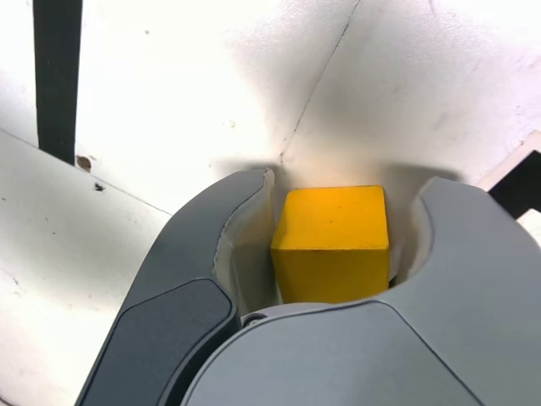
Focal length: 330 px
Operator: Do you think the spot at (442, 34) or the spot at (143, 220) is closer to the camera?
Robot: spot at (442, 34)
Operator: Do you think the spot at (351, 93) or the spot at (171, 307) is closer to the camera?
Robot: spot at (171, 307)
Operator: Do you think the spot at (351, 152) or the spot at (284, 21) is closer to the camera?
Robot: spot at (284, 21)
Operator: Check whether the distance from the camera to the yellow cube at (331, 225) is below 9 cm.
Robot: nope
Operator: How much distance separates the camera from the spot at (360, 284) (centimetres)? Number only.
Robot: 11.7
